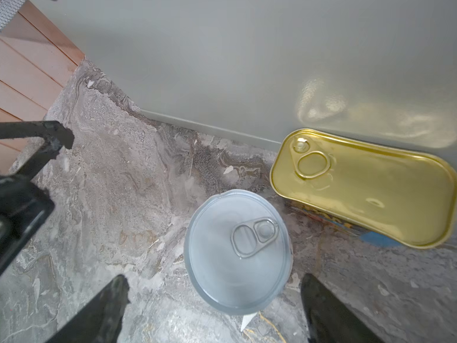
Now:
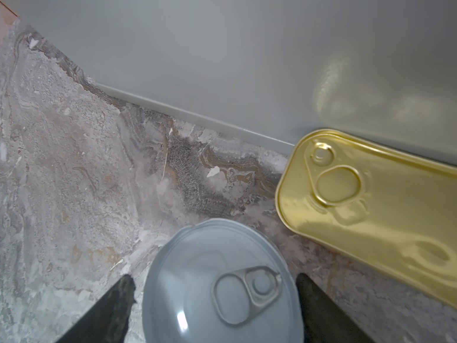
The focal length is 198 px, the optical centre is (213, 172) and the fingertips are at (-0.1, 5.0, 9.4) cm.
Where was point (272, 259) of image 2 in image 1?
[272, 213]
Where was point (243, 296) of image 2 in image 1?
[252, 239]
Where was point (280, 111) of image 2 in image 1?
[272, 118]
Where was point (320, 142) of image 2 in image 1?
[300, 138]
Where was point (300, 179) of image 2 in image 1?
[287, 162]
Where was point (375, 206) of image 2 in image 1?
[336, 176]
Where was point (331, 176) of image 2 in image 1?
[308, 159]
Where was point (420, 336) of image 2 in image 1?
[390, 283]
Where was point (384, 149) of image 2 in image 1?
[343, 139]
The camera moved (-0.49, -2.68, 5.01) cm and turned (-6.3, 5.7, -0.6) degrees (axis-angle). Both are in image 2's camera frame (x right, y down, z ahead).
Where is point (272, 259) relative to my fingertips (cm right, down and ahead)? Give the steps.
Same point in image 1: (272, 213)
Lens distortion: small
Corrected for the turn = (272, 213) rotated by (6.3, -5.7, 0.6) degrees = (250, 190)
Parallax in y = 190 − 259 = -69 px
Pixels from centre = 190 − 172 = 18 px
Depth = (focal length × move down − pixels from centre × move ahead) ÷ parallax = (198 × (-2.68) − 18 × 5.01) ÷ (-69) = (-530.64 − 90.18) ÷ (-69) = -620.82 ÷ (-69) = 9.0 cm
Right of the camera ≈ 2.7 cm
Down from the camera ≈ 3.7 cm
Offset = (right, down, depth) − fingertips = (2.7, 3.7, 9.0) − (-0.1, 5.0, 9.4) = (2.8, -1.3, -0.4) cm
Between the fingers? maybe
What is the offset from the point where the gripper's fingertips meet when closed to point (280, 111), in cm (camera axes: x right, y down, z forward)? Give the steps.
Same point in image 1: (272, 118)
Lens distortion: small
Corrected for the turn = (272, 118) rotated by (6.3, -5.7, 0.6) degrees = (253, 96)
Parallax in x = 253 − 280 = -27 px
Pixels from centre = 253 − 213 = 40 px
Depth = (focal length × move right − pixels from centre × move ahead) ÷ parallax = (198 × (-0.49) − 40 × 5.01) ÷ (-27) = (-97.02 − 200.4) ÷ (-27) = -297.42 ÷ (-27) = 11.0 cm
Right of the camera ≈ 3.7 cm
Down from the camera ≈ -3.2 cm
Offset = (right, down, depth) − fingertips = (3.7, -3.2, 11.0) − (-0.1, 5.0, 9.4) = (3.8, -8.2, 1.6) cm
Between the fingers? no
